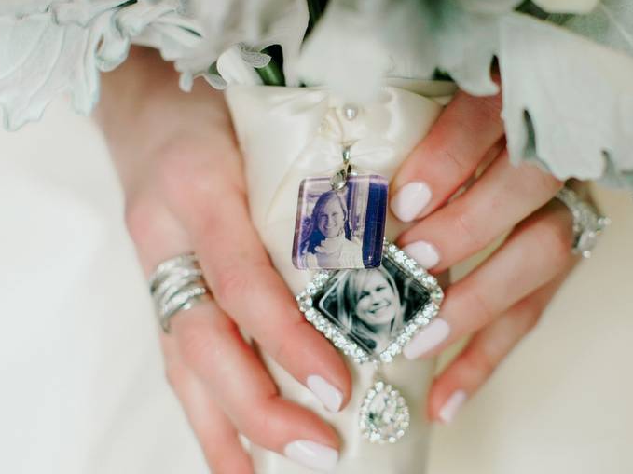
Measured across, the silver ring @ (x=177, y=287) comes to 21 mm.
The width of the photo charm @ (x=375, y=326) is 31 mm.
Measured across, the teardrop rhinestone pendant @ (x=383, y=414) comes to 13 mm.
